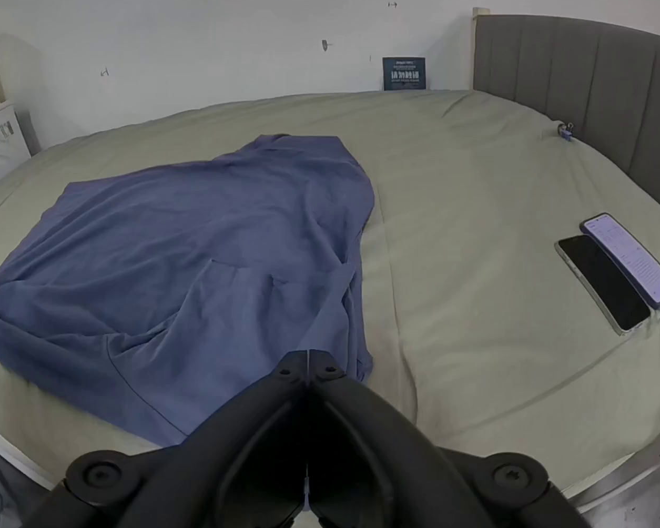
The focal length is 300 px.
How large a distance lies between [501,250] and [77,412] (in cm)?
46.3

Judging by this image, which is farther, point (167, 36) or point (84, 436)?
point (167, 36)

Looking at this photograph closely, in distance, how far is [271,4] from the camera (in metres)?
0.80

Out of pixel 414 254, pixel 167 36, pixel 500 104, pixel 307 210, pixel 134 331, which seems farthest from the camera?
pixel 167 36

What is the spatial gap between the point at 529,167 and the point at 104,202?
757mm

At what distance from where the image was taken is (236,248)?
332mm

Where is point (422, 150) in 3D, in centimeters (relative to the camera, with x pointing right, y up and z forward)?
(17.0, 20.0, 49.5)

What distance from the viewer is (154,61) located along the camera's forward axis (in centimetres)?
88.6

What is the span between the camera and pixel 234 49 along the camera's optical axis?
2.974 ft

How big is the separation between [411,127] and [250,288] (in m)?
0.52

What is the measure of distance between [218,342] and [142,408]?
0.08 metres

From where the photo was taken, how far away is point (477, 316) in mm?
255

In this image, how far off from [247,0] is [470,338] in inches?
48.53

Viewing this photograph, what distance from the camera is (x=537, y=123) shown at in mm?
520

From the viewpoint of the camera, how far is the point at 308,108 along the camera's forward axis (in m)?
0.77

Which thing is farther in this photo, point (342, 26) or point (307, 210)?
point (342, 26)

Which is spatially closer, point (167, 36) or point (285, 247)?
point (285, 247)

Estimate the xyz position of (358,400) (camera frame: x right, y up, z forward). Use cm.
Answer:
(0.9, -3.9, 8.0)

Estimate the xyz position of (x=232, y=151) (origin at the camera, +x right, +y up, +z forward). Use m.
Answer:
(-0.200, 0.230, 0.560)

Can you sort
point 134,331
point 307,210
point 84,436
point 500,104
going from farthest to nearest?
point 500,104, point 307,210, point 134,331, point 84,436

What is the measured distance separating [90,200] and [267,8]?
3.070 feet

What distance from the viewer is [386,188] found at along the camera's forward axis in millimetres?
414

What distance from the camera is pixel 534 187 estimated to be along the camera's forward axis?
38.8 cm
